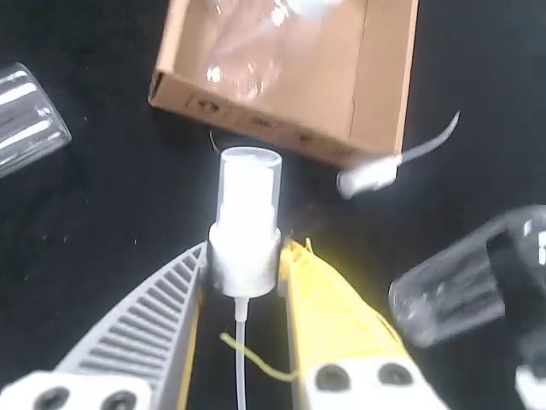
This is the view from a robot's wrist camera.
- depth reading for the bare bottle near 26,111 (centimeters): 21.4
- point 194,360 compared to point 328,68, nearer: point 194,360
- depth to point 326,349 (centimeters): 8.5
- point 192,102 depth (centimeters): 22.2
